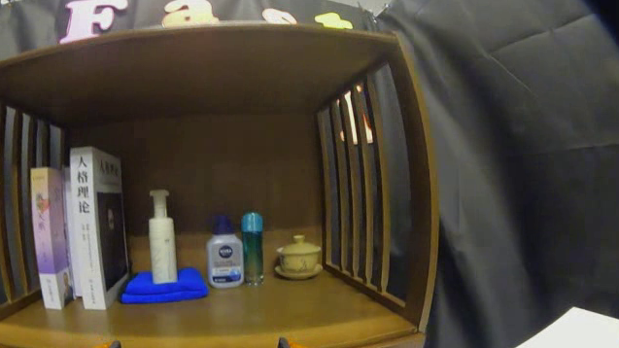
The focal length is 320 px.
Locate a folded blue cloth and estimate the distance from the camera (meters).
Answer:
(163, 288), 0.406 meters

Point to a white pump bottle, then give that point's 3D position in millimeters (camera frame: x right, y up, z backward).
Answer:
(161, 238), at (-240, -120, -470)

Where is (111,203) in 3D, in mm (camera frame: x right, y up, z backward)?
(-315, -48, -438)

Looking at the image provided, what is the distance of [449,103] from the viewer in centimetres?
117.5

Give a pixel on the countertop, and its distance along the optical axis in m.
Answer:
(206, 326), 0.325 m

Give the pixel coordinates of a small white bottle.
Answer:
(223, 254)

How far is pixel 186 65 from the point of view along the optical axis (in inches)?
14.81

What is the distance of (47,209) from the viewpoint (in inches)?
12.72

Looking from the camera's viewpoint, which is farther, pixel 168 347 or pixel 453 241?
pixel 453 241

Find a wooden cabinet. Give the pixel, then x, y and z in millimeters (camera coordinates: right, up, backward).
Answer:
(197, 150), at (-219, 58, -607)

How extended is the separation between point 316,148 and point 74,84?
0.48m

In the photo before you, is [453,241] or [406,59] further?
[453,241]

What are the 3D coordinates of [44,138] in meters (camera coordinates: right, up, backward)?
(-0.456, 0.096, -0.421)

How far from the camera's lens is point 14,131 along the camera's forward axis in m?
0.33

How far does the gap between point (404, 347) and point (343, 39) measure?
1.323ft

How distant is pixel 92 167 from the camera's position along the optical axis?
1.192 feet

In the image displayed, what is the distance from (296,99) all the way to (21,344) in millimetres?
609

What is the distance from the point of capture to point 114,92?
0.41 metres

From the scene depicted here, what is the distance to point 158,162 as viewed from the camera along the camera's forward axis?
580 millimetres

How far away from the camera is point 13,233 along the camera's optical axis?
0.31 meters

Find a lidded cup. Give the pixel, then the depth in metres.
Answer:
(299,259), 0.541 metres

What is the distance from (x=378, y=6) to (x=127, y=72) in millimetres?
1673

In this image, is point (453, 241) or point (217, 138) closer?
point (217, 138)
